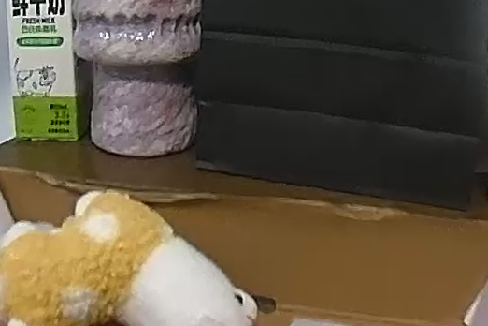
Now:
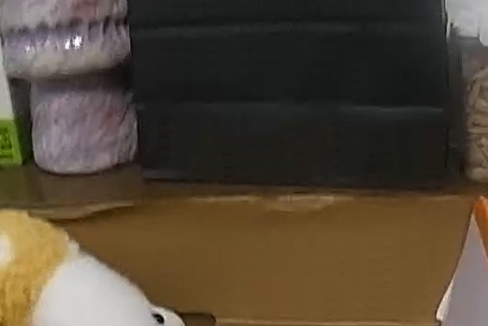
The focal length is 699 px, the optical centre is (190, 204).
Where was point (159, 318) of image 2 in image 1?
[239, 298]
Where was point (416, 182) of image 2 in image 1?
[445, 201]
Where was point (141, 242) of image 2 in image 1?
[220, 230]
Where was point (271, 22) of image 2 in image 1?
[334, 42]
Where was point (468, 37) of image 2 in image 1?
out of view
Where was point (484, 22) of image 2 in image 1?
out of view
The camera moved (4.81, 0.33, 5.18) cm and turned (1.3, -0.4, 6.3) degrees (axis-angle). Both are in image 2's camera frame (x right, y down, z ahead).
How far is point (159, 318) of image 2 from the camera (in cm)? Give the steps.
In image 1: (239, 298)
Lens distortion: small
Corrected for the turn = (239, 298) rotated by (-1.3, 0.4, -6.3) degrees = (255, 308)
Parallax in x = 255 - 159 = 96 px
Pixels from centre = 255 - 190 = 65 px
Depth = (focal length · move right - pixels from centre · move ahead) / parallax = (699 · 4.81 - 65 · 5.18) / 96 = (3362.19 - 336.7) / 96 = 3025.49 / 96 = 31.5 cm
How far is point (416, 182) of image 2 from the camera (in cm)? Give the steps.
In image 1: (445, 201)
Lens distortion: too large to triangulate
Estimated depth ≈ 51.8 cm
